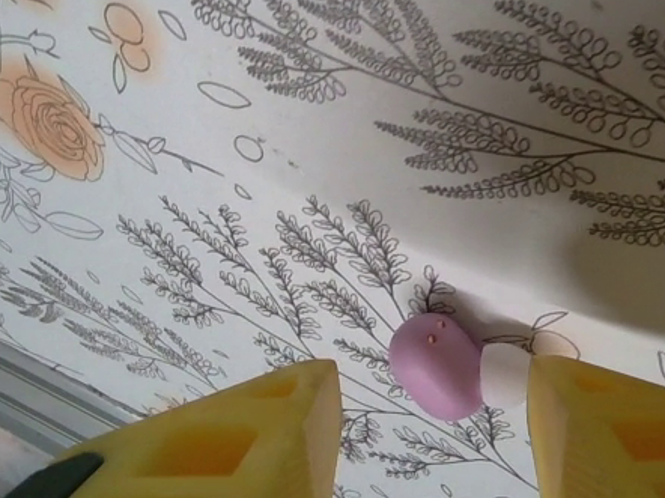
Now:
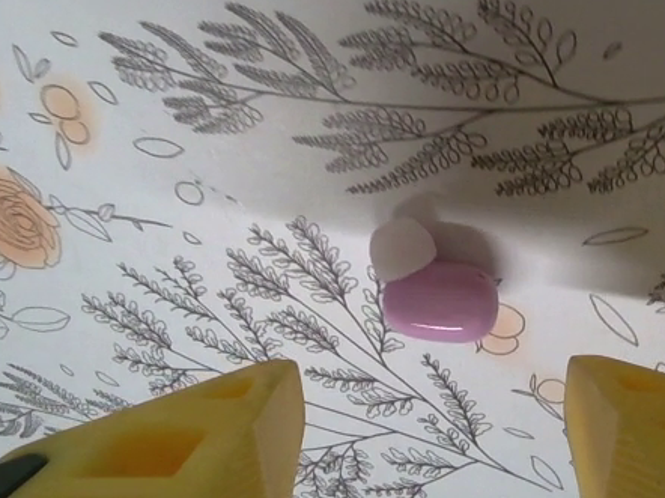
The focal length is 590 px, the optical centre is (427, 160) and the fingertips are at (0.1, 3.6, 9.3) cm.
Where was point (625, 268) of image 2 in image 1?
out of view
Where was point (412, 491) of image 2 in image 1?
[416, 466]
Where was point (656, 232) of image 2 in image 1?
out of view
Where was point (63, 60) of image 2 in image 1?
out of view
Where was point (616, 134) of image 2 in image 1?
out of view
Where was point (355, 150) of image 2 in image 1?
[443, 151]
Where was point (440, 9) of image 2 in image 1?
[584, 28]
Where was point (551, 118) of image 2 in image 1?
out of view
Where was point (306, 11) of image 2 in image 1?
out of view
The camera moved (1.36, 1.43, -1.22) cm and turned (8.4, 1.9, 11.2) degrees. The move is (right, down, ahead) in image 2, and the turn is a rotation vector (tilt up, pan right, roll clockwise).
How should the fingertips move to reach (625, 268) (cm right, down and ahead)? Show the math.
Match in image 1: out of view, so can't triangulate
Depth by eye ≈ 10.5 cm
Right of the camera = (x - centre x) * depth / focal length = (625 - 427) * 10.5 / 590 = 3.5 cm
Down from the camera = (y - centre y) * depth / focal length = (268 - 160) * 10.5 / 590 = 1.9 cm
Offset = (right, down, depth) - fingertips = (3.5, 1.9, 10.5) - (0.1, 3.6, 9.3) = (3.4, -1.7, 1.2) cm
Between the fingers? no
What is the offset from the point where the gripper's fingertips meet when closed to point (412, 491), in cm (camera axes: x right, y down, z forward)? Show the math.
Match in image 1: (416, 466)
Lens distortion: small
With the camera's turn undone = (416, 466) rotated by (-8.4, -1.9, -11.2) degrees = (469, 583)
Parallax in y = 583 - 491 = 92 px
Pixels from centre = 583 - 160 = 423 px
Depth = (focal length * move down - pixels from centre * move ahead) / parallax = (590 * 1.43 - 423 * (-1.22)) / 92 = (843.7 - (-516.06)) / 92 = 1359.76 / 92 = 14.8 cm
Right of the camera = (x - centre x) * depth / focal length = (412 - 427) * 14.8 / 590 = -0.4 cm
Down from the camera = (y - centre y) * depth / focal length = (491 - 160) * 14.8 / 590 = 8.3 cm
Offset = (right, down, depth) - fingertips = (-0.4, 8.3, 14.8) - (0.1, 3.6, 9.3) = (-0.5, 4.7, 5.5) cm
Between the fingers? no
